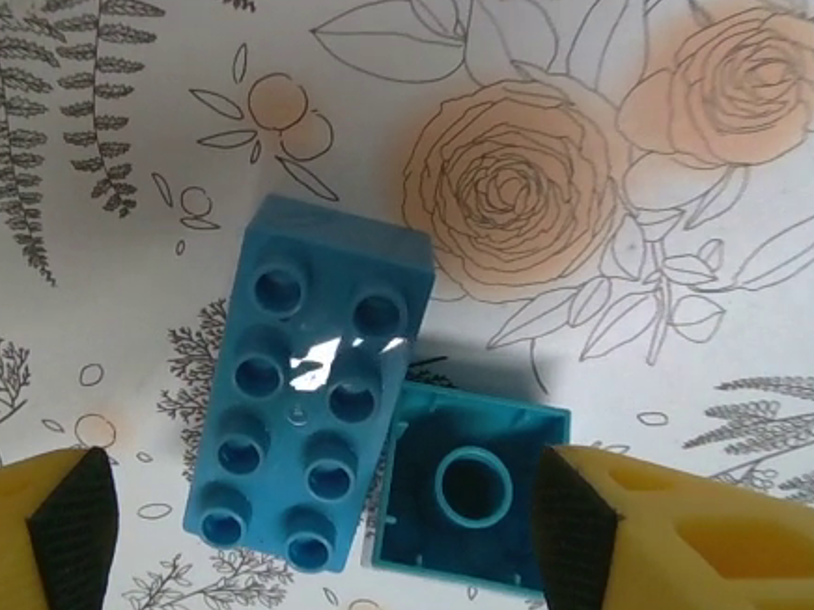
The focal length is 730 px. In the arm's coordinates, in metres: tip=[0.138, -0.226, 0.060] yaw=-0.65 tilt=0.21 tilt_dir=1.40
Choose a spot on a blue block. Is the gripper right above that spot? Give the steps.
Blue block: pixel (331, 290)
Spot straight below the gripper: (336, 376)
Error right in the image: about 0.000 m
Error up in the image: about 0.015 m
Image right, in the arm's axes = (cos(yaw), sin(yaw)) = (cos(-0.65), sin(-0.65)) = (0.796, -0.605)
Image up, in the arm's axes = (-sin(yaw), cos(yaw)) = (0.605, 0.796)
Move = error right * image right + error up * image up = 0.000 * (0.796, -0.605) + 0.015 * (0.605, 0.796) = (0.009, 0.012) m
New position = tip + move = (0.138, -0.226) + (0.009, 0.012) = (0.147, -0.214) m
Length of the move = sqrt(0.009^2 + 0.012^2) = 0.015 m
Lined up (within 0.02 m)? 0.015 < 0.02, so yes
